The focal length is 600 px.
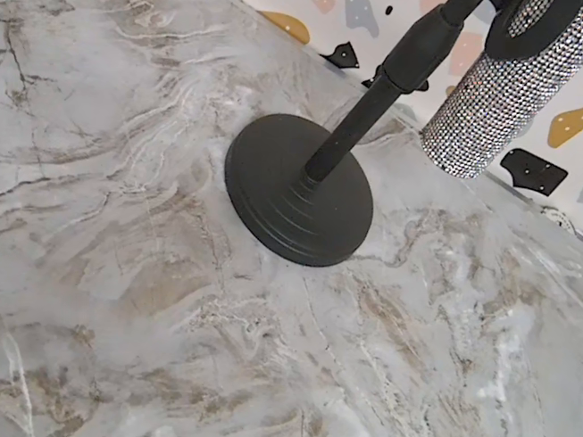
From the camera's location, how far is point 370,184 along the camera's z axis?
503 millimetres

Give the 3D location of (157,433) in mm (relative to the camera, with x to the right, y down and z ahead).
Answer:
(-73, 110, 311)

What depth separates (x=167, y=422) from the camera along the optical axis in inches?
12.48

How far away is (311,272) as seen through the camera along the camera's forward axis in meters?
0.425

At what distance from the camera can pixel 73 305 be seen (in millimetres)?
321

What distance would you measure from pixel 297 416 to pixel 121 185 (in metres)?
0.174

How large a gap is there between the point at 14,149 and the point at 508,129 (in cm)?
27.5

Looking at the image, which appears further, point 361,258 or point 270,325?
point 361,258

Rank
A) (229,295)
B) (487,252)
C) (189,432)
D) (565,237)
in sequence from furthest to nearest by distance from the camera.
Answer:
1. (565,237)
2. (487,252)
3. (229,295)
4. (189,432)

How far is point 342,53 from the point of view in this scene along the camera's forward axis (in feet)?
1.913

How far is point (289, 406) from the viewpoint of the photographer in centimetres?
36.4

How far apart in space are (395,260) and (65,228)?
0.814ft

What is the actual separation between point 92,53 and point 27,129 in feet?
0.278

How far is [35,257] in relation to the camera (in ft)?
1.060

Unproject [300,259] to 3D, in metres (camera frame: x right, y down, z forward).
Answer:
(0.002, 0.028, 0.420)

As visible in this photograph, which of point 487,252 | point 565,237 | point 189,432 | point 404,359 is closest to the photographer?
point 189,432

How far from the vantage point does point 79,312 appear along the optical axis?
1.054 feet

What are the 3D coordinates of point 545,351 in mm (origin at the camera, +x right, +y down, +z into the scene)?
(188, 100, 509)

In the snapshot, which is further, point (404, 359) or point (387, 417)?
point (404, 359)

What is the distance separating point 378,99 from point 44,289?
0.221 meters

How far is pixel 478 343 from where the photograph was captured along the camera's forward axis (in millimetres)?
477

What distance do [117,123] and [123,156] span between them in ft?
0.084

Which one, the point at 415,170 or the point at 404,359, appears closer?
the point at 404,359
